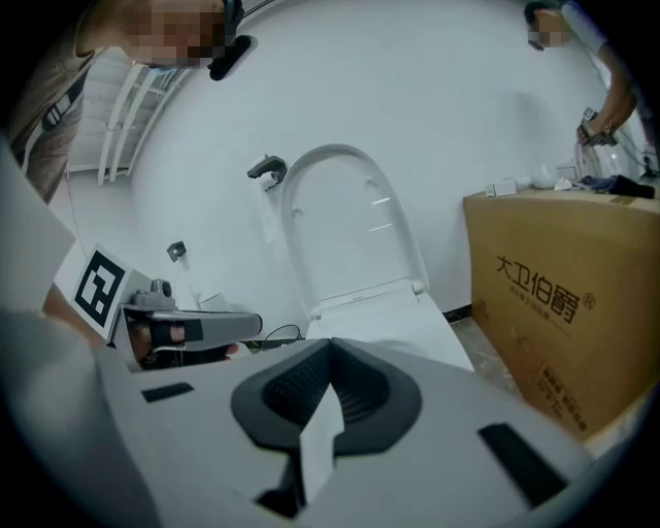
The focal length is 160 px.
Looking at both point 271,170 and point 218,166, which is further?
point 218,166

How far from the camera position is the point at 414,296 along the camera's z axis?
0.403 m

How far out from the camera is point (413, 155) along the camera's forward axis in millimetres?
534

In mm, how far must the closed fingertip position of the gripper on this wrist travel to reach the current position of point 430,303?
369

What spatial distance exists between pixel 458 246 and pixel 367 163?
0.565 m

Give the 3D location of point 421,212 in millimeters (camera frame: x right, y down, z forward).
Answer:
(402, -215, 602)

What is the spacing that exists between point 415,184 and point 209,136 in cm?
125.2

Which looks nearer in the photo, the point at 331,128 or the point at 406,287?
the point at 406,287

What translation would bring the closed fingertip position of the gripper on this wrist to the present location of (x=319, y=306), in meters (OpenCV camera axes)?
(-0.025, 0.095, 0.400)

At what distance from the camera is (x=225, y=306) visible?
88.0 centimetres

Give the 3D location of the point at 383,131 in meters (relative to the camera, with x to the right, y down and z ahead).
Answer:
(0.233, -0.561, 0.530)

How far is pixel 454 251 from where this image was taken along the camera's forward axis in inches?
24.06

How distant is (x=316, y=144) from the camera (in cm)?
61.3

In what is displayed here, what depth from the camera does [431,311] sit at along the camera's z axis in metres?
0.328

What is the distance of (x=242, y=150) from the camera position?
691mm

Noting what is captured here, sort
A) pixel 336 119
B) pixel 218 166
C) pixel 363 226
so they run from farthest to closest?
1. pixel 218 166
2. pixel 336 119
3. pixel 363 226

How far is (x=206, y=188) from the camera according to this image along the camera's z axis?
32.26 inches

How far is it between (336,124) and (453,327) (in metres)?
1.185

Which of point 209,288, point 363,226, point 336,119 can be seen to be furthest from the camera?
point 209,288

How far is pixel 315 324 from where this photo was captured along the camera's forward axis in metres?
0.468

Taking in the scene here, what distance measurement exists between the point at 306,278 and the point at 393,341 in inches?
12.74

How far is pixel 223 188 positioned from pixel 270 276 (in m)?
0.625

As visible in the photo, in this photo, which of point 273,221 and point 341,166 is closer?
point 341,166

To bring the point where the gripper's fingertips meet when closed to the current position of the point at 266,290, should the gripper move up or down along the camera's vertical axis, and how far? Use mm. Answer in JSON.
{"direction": "down", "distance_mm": 124}

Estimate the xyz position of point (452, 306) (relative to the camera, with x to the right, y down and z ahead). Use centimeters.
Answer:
(66.4, 23.9, 69.2)

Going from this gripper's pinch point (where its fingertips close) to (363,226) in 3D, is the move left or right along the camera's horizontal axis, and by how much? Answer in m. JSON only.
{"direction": "right", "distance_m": 0.114}

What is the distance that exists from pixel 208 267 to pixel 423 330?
1351 millimetres
